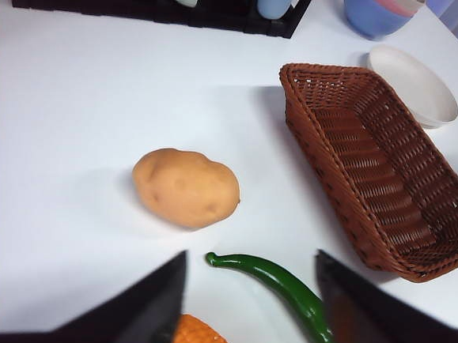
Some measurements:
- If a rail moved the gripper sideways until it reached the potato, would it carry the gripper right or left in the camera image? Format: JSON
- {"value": "left"}
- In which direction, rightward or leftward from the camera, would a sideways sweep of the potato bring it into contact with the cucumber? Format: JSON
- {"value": "rightward"}
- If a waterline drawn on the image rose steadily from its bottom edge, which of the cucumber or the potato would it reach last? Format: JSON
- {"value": "the potato"}
